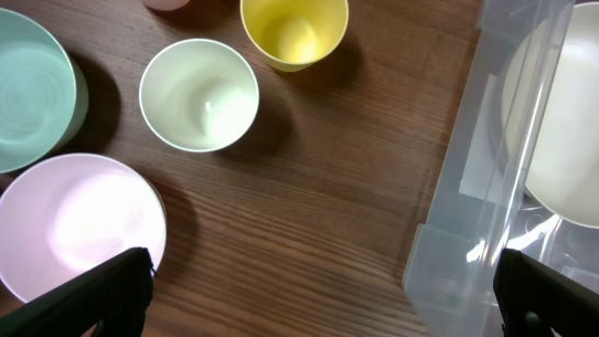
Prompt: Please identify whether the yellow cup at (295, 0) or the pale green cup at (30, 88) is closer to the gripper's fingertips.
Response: The yellow cup

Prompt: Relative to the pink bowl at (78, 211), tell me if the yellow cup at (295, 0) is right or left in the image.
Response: Right

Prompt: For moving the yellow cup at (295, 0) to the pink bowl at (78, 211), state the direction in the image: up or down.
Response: Down

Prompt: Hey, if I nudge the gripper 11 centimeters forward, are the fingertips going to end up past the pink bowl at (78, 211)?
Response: No

